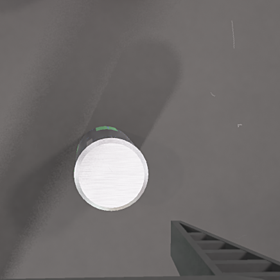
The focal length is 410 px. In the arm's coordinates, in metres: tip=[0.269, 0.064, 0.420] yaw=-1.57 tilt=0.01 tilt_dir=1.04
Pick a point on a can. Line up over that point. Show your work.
Can: pixel (109, 169)
Going straight down, the gripper lands at: (84, 133)
Gap right in the image: about 0.022 m
Gap up in the image: about -0.020 m
Image right, in the arm's axes = (cos(yaw), sin(yaw)) = (cos(-1.57), sin(-1.57)) = (0.001, -1.000)
Image up, in the arm's axes = (-sin(yaw), cos(yaw)) = (1.000, 0.001)
Move = gap right * image right + gap up * image up = 0.022 * (0.001, -1.000) + (-0.020) * (1.000, 0.001) = (-0.020, -0.022) m
Goal = tip + move = (0.269, 0.064) + (-0.020, -0.022) = (0.249, 0.042) m
Distance to move = sqrt((-0.020)^2 + (-0.022)^2) = 0.030 m
Lined up before the move (within 0.02 m)? 0.030 >= 0.02, so no
